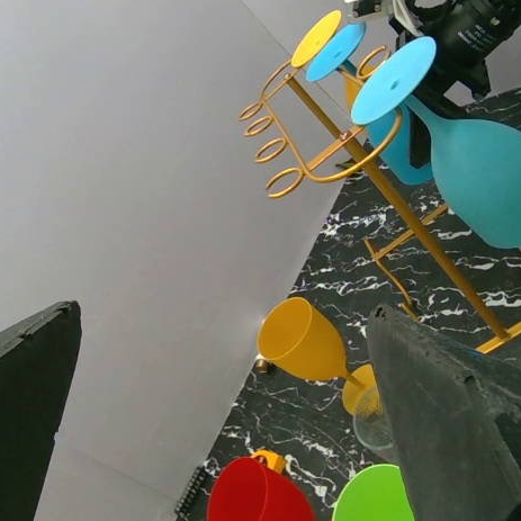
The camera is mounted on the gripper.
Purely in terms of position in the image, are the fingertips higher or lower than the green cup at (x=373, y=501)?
Higher
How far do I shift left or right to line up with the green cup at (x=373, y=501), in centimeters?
Right: 11.5cm
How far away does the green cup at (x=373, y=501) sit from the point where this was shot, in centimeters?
38.1cm
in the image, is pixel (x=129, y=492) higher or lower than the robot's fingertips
Lower
